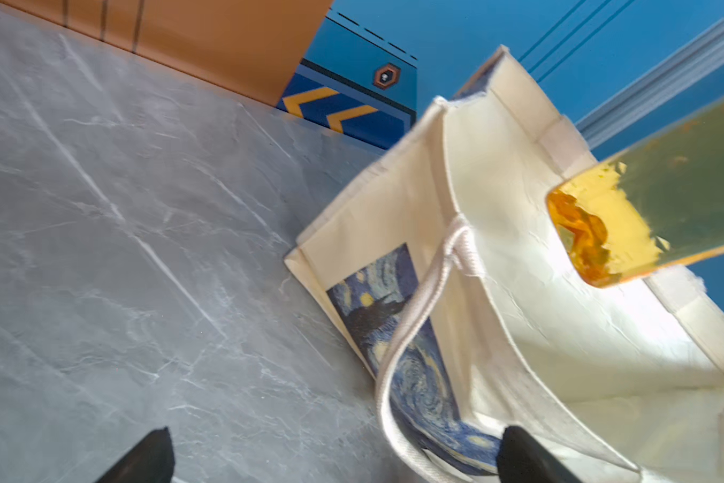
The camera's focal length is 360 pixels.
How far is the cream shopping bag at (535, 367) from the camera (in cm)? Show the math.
Real size ≈ 26.3 cm
Edge pixels: (414, 469), (639, 280)
Apparent size = sqrt((639 - 414)^2 + (469 - 280)^2) = 294 px
Distance = focal length * real size / apparent size = 360 * 26.3 / 294 = 32.2 cm
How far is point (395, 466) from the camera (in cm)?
39.9
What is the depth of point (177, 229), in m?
0.382
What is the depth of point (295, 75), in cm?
54.2
